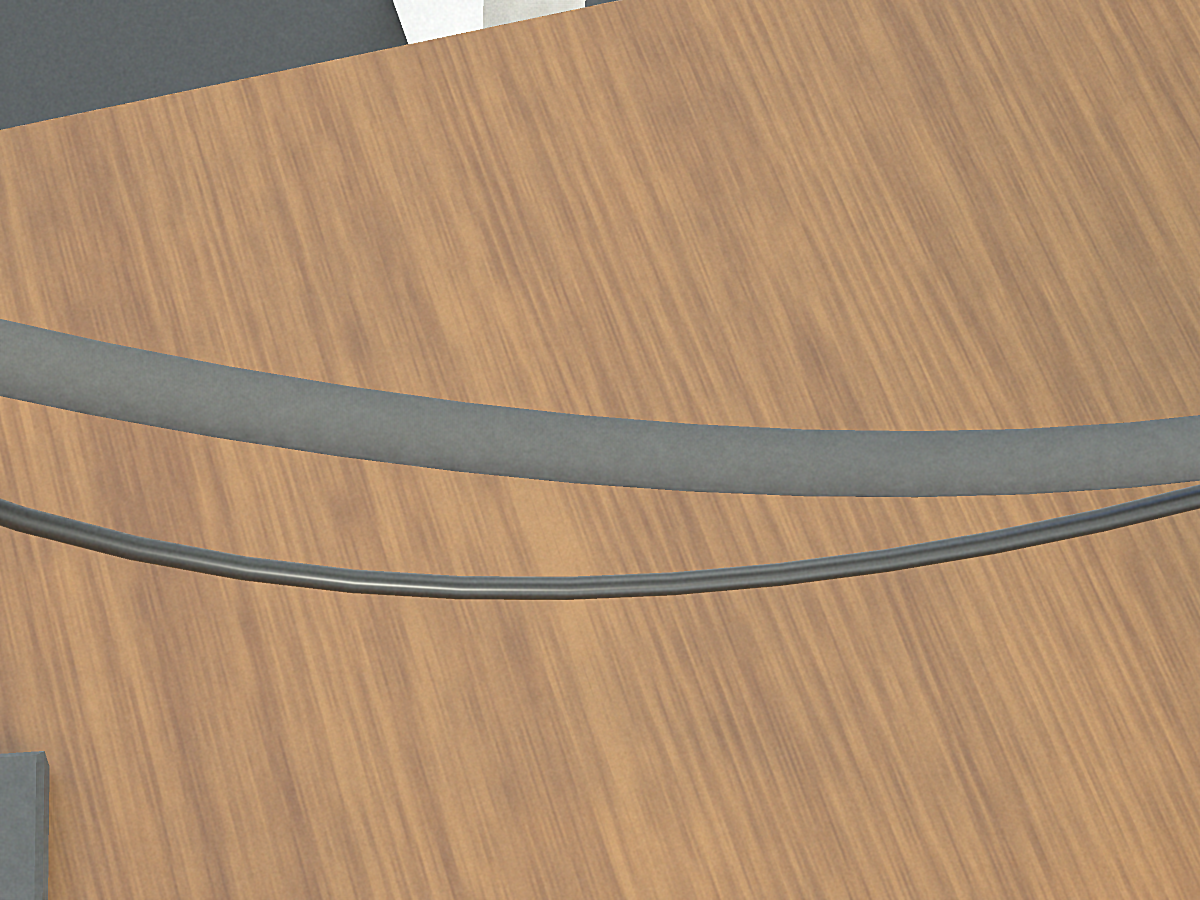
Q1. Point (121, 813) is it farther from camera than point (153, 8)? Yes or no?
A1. no

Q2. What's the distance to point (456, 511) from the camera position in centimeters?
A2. 79.5 centimeters

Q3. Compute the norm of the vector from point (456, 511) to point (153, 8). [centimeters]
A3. 117.8 centimeters

